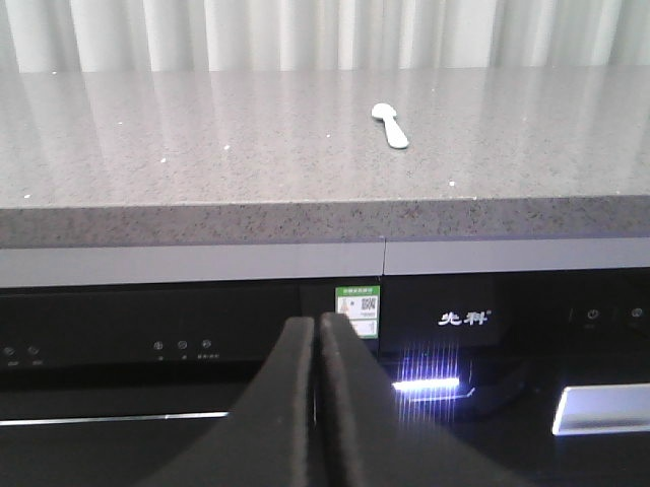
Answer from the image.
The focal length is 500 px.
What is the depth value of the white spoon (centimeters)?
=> 59.1
